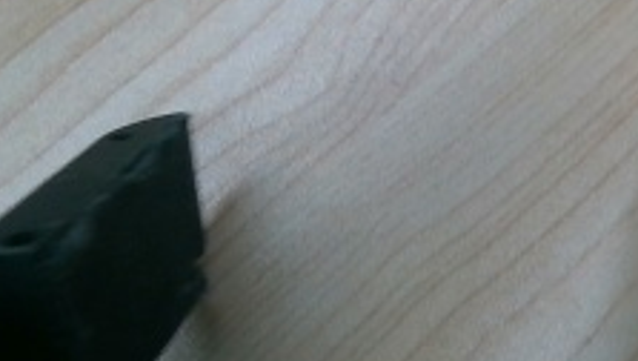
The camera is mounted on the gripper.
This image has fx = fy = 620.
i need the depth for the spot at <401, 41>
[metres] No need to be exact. 0.11 metres
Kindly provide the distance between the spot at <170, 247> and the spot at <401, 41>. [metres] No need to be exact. 0.06 metres
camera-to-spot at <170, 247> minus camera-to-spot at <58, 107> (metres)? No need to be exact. -0.03 metres
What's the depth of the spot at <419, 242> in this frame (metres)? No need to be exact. 0.10 metres
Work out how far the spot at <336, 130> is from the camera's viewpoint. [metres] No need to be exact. 0.11 metres
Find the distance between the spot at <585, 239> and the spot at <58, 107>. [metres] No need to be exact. 0.09 metres
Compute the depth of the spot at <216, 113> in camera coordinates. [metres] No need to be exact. 0.11 metres
